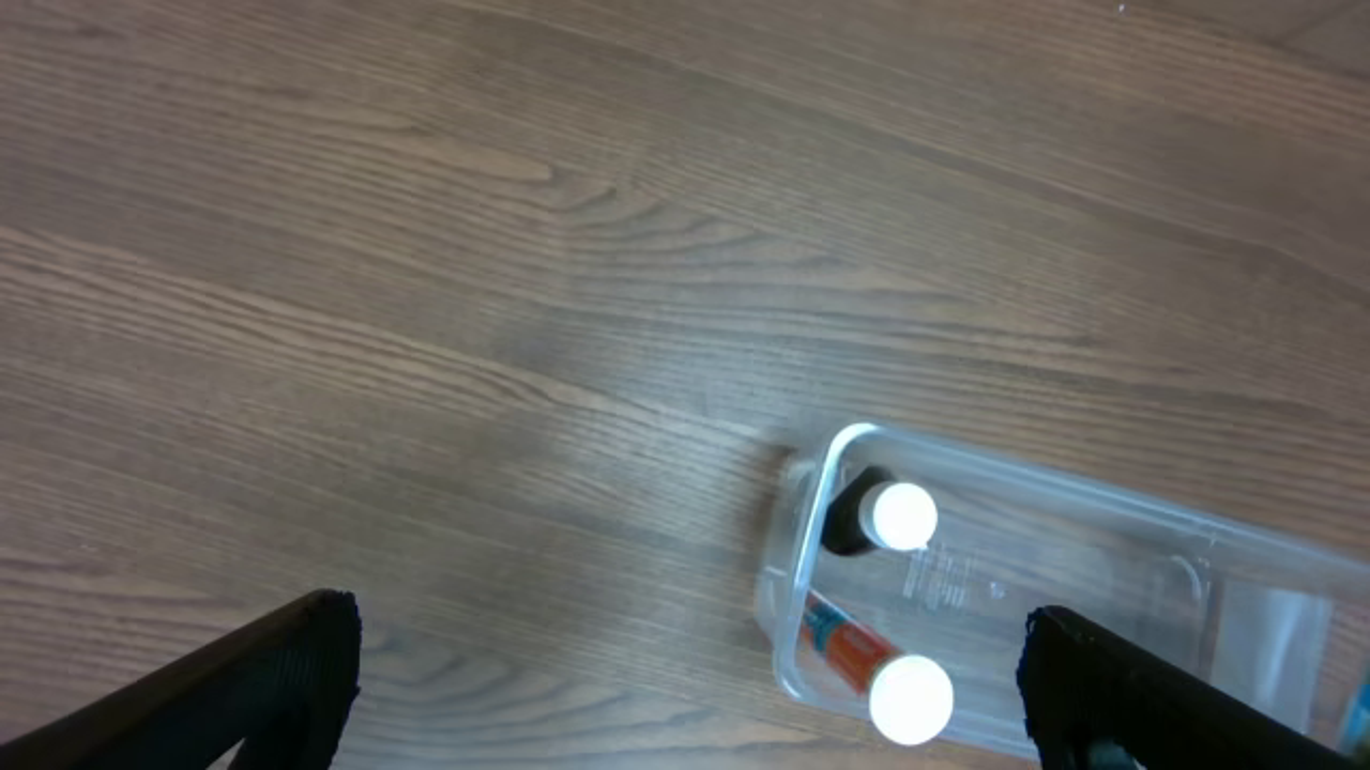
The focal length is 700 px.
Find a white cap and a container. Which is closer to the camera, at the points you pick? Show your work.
White cap: pixel (910, 685), depth ~ 26.9 cm
Container: pixel (1244, 602), depth ~ 45.4 cm
Comparison: 26.9 < 45.4
Closer: white cap
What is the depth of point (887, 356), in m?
0.436
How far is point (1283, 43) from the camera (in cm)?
49.4
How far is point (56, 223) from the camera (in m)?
0.376
